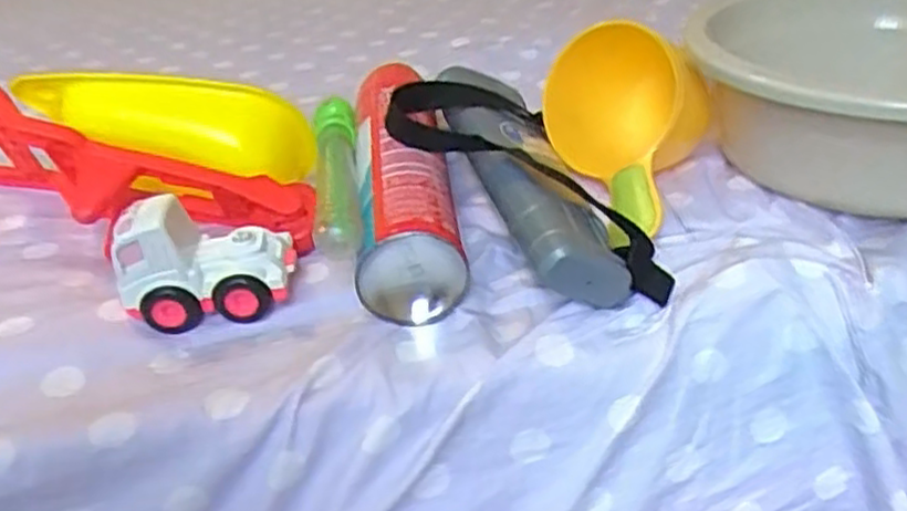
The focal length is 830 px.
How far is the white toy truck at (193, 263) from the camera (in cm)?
49.2
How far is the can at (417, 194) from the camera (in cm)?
57.6
